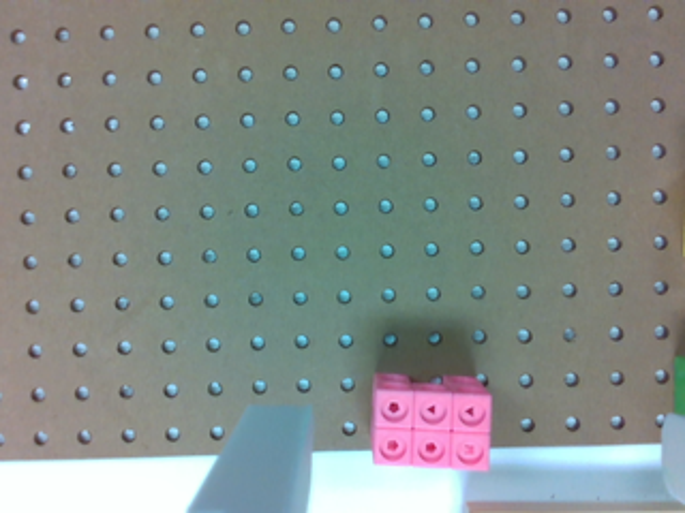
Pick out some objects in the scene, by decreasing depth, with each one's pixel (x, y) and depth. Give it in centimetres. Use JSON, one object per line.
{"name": "brown pegboard", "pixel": [210, 210], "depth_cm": 37.2}
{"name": "pink cube block", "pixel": [390, 447], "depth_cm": 34.0}
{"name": "pink cube block", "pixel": [431, 447], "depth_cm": 34.0}
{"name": "pink cube block", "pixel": [469, 452], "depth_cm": 33.8}
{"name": "pink cube block", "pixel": [433, 407], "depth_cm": 33.6}
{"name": "pink cube block", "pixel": [472, 402], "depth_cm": 33.6}
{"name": "pink cube block", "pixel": [392, 398], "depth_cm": 33.6}

